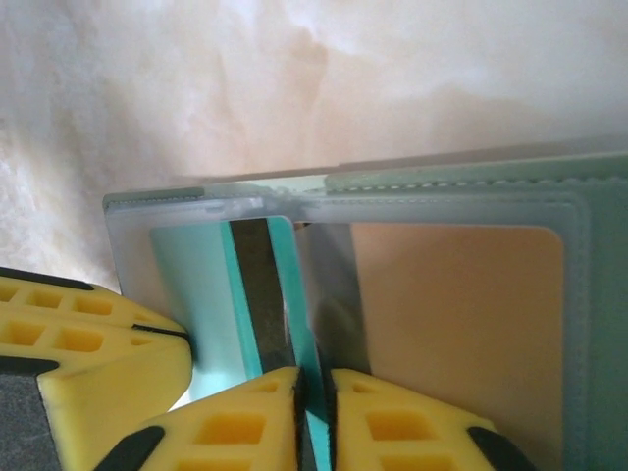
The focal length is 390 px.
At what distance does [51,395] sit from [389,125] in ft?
0.28

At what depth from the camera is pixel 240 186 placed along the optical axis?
0.326 ft

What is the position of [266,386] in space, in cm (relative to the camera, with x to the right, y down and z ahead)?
(-1.0, 3.0, 8.0)

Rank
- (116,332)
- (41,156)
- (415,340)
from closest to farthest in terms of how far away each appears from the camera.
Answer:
(415,340)
(116,332)
(41,156)

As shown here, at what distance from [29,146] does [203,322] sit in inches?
5.69

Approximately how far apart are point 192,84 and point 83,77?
6.3cm

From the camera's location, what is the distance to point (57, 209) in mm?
184

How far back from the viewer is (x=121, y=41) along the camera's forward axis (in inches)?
4.61

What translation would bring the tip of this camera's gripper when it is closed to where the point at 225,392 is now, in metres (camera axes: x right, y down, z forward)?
(-0.018, -0.005, -0.017)

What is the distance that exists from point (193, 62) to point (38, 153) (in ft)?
0.42

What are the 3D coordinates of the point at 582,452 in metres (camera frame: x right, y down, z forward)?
(0.043, 0.034, 0.061)

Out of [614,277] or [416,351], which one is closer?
[614,277]

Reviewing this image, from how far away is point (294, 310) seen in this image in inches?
3.61

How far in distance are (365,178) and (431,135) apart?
0.01 metres

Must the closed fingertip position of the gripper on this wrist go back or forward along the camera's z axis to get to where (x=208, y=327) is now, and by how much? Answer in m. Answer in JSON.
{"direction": "forward", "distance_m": 0.020}

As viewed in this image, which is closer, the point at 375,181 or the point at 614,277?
the point at 614,277

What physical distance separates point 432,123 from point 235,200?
0.168 feet

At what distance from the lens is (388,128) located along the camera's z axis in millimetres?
72

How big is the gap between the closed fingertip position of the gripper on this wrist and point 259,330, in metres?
0.02

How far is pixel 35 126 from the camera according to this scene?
174 millimetres

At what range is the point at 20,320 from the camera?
0.301 ft

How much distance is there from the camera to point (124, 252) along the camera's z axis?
0.14 meters

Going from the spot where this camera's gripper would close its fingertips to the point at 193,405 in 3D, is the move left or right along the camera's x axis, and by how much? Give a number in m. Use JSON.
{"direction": "left", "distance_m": 0.023}

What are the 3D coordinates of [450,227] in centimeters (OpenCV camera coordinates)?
(2.3, -0.2, 6.5)

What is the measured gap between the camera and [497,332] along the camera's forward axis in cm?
6.5

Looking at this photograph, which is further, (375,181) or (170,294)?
(170,294)

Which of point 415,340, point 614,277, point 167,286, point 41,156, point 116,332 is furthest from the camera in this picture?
point 41,156
